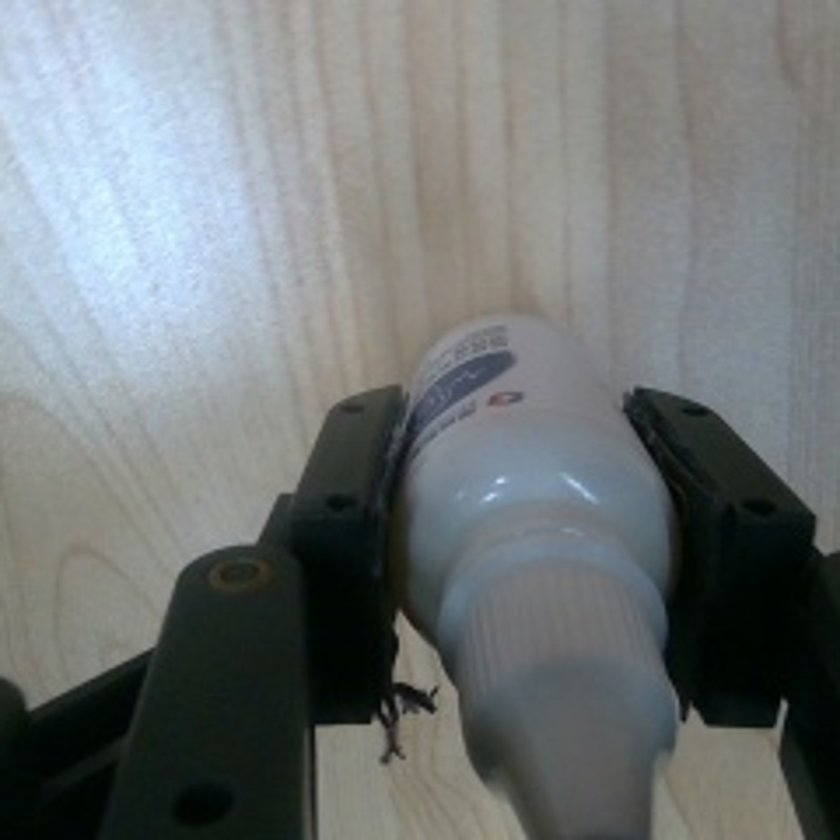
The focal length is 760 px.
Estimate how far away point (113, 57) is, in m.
0.106
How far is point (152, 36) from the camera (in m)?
0.106
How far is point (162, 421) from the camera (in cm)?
12.8
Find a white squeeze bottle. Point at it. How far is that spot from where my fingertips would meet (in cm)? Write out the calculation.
Where the fingertips would meet: at (499, 463), depth ~ 11.2 cm
White squeeze bottle: at (537, 505), depth ~ 7.5 cm
Forward = object depth - fingertip depth = 7.5 - 11.2 = -3.7 cm
Right of the fingertips ~ 0.1 cm
Down from the fingertips ~ 0.2 cm
Straight-line distance = sqrt(forward**2 + right**2 + down**2) = sqrt((-3.7)**2 + 0.1**2 + 0.2**2) = 3.7 cm
